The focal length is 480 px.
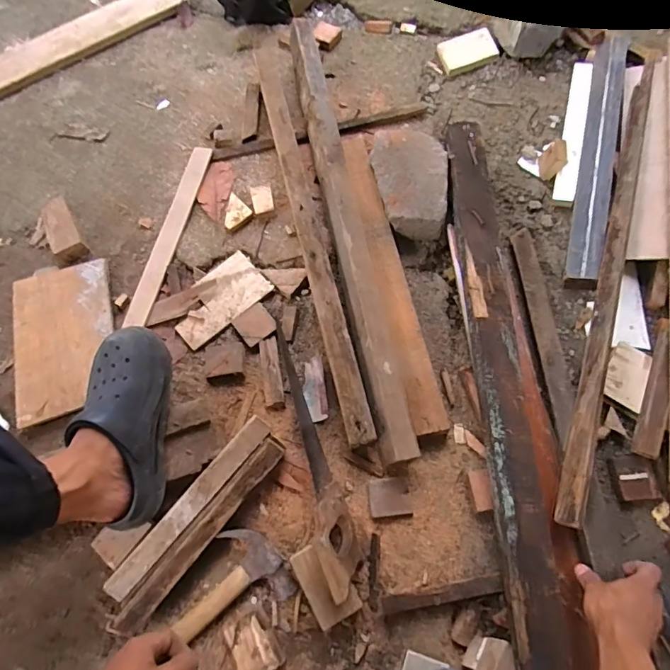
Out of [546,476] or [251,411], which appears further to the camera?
[251,411]

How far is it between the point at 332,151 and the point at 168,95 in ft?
1.420

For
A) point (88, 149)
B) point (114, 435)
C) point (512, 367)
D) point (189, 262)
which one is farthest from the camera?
point (88, 149)

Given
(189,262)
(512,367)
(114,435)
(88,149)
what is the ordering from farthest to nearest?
1. (88,149)
2. (189,262)
3. (512,367)
4. (114,435)

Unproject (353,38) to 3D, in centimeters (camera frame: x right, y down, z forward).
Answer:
(4.1, -66.9, 107.6)

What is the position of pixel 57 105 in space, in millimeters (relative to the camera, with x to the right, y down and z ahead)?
(-602, -496, 1033)

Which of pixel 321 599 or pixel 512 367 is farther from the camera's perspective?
pixel 512 367

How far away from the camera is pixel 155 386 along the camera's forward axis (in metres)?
0.667

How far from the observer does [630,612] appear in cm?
49.5

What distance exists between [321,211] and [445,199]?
22.8cm

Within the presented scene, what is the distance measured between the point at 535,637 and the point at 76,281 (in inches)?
34.75

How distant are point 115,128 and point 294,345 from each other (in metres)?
0.627

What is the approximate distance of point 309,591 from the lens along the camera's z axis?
2.074 feet

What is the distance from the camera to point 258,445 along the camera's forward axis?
0.690 metres

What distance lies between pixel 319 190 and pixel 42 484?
25.41 inches

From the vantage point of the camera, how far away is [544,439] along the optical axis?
0.681m

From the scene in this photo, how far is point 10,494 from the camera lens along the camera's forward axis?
1.561 feet

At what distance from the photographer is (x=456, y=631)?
2.108 ft

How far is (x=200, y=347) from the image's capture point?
2.695 ft

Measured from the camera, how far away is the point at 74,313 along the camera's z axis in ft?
2.726

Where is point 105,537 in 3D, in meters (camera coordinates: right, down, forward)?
(-0.336, 0.297, 0.698)

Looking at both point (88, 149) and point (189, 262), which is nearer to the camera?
point (189, 262)
